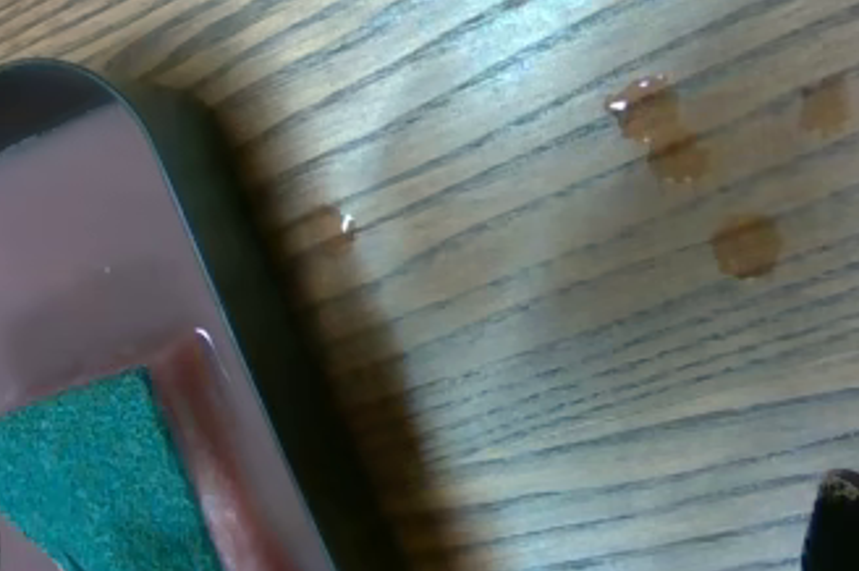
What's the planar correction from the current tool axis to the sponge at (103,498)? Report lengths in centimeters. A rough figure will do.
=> 7 centimeters left, 7 centimeters down
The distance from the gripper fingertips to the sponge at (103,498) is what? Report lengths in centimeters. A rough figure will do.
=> ~12 centimeters
